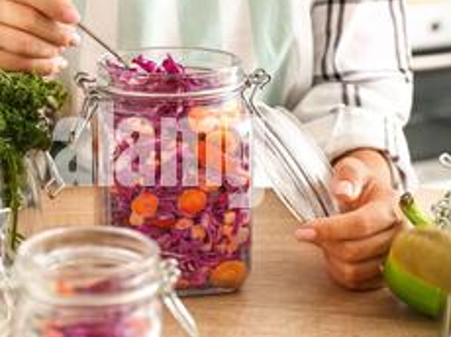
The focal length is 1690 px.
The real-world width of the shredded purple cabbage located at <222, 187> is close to 0.11 meters.
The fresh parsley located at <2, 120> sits 1.21 meters from the camera.
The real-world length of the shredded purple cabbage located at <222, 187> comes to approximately 0.17 meters.
